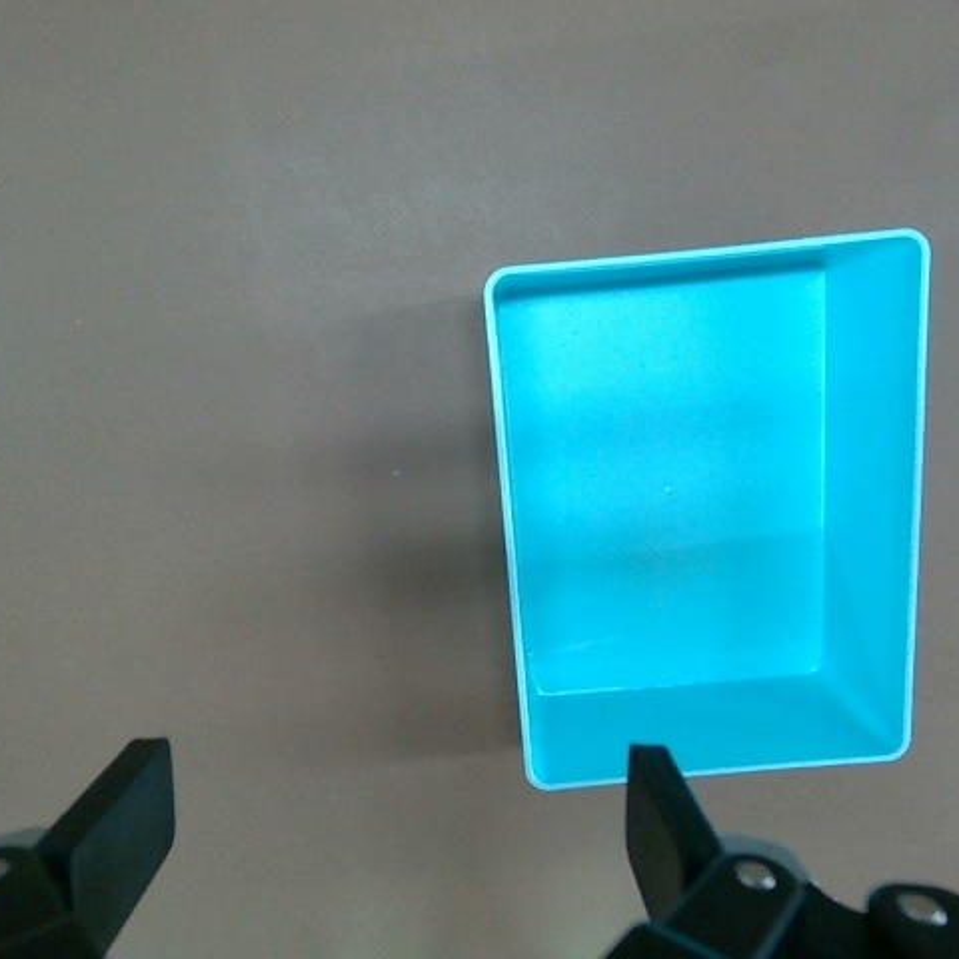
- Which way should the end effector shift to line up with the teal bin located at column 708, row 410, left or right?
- Right.
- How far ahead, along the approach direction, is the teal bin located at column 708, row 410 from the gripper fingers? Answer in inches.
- 14.8 inches.
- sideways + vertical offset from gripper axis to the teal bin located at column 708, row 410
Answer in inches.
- Right by 7.3 inches, up by 2.6 inches.
